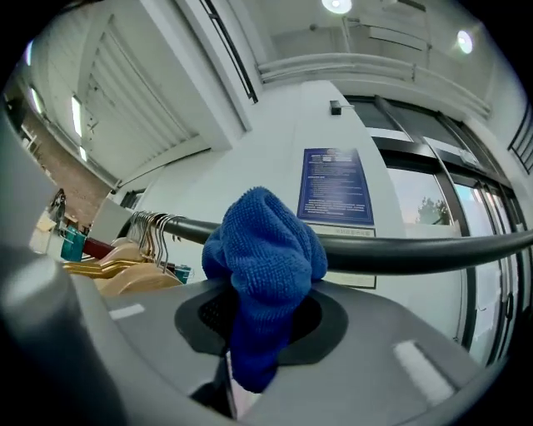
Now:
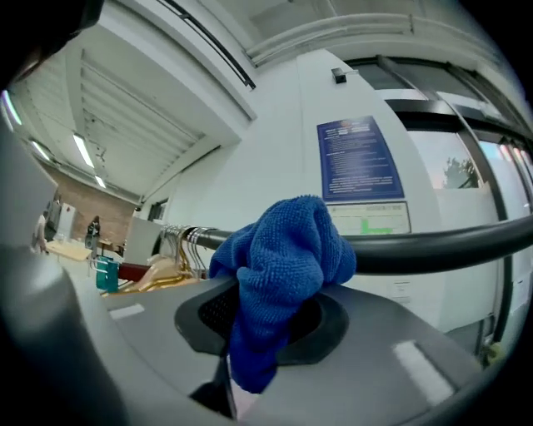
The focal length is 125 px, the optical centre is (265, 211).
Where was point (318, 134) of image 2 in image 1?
[304, 157]
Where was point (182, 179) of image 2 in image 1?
[164, 173]
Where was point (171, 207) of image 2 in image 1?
[146, 198]
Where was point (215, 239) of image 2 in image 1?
[184, 226]
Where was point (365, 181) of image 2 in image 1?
[338, 206]
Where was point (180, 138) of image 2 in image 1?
[173, 131]
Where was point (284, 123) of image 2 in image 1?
[275, 141]
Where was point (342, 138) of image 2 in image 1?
[325, 164]
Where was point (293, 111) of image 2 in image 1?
[286, 132]
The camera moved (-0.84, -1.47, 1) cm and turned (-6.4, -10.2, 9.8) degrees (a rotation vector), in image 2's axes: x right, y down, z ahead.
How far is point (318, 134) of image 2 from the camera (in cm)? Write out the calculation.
In image 1: (304, 157)
Lens distortion: too large to triangulate
Depth ≈ 55.5 cm
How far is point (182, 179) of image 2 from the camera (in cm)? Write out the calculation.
In image 1: (164, 173)
Lens distortion: too large to triangulate
Depth ≈ 149.9 cm
